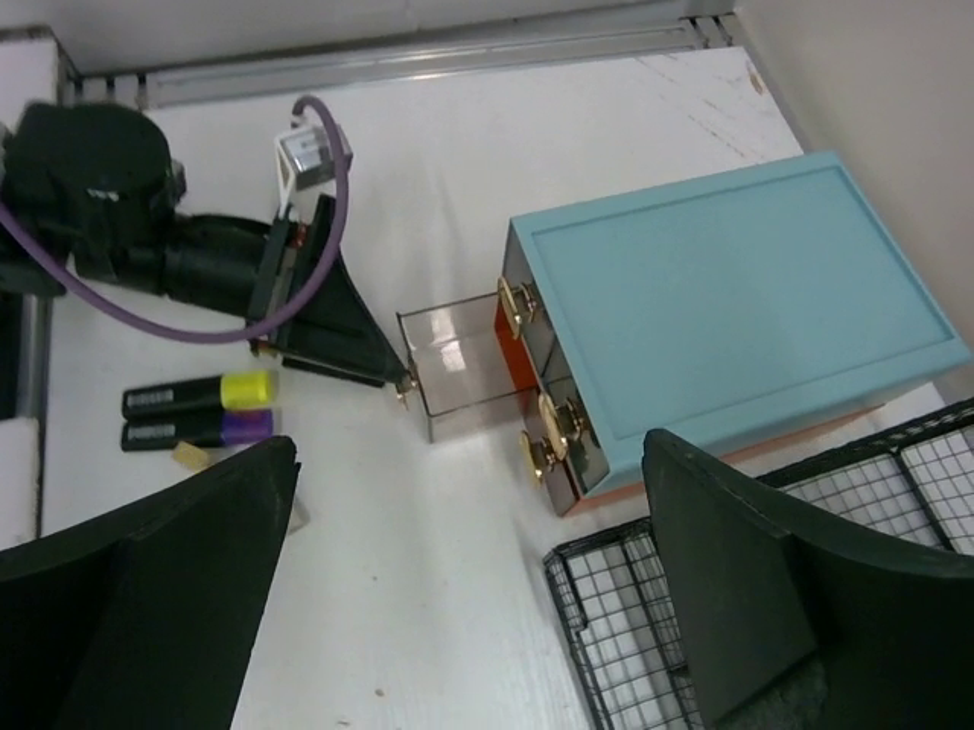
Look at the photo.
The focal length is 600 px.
Operator: From the camera's view, which side of the yellow cap at (245, 391), right or left, is nearer to the gripper?
Robot: Right.
Operator: If a finger tracing straight across the picture must touch the brass knob at (539, 455) before the yellow cap at (245, 391), does it start from the left or right?
Robot: Right.
Operator: Seen from the camera, is the motion right or left when the hand shifts sideways from where the brass knob at (539, 455) is to where the purple cap at (245, 426) is?
Robot: Left.
